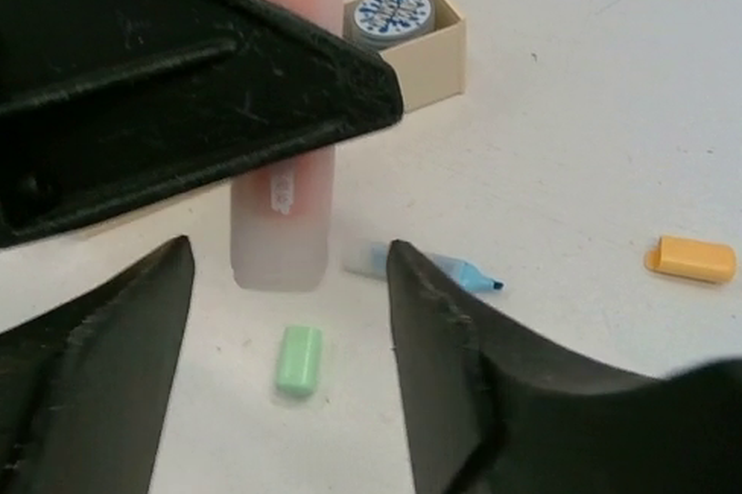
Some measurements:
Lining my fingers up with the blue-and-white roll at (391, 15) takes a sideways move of 6 cm to the right.
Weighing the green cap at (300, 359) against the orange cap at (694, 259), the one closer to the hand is the green cap.
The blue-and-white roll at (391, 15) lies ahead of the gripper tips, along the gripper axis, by 30 cm.
